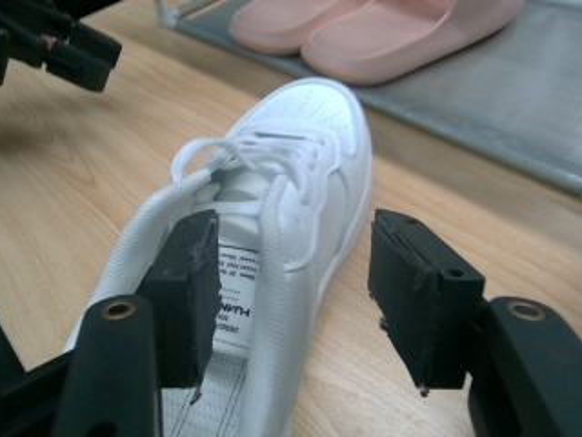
depth of the spot at pixel 202,48
In inches, please. Number only. 16.4
depth of the spot at pixel 13,152
In inches, please. Number only. 12.7
depth of the spot at pixel 402,150
In inches, please. Number only. 11.7
depth of the spot at pixel 544,314
In inches, please. Number only. 2.7
depth of the spot at pixel 75,95
In inches, please. Number only. 14.7
depth of the spot at pixel 88,219
In inches, please. Number only. 10.6
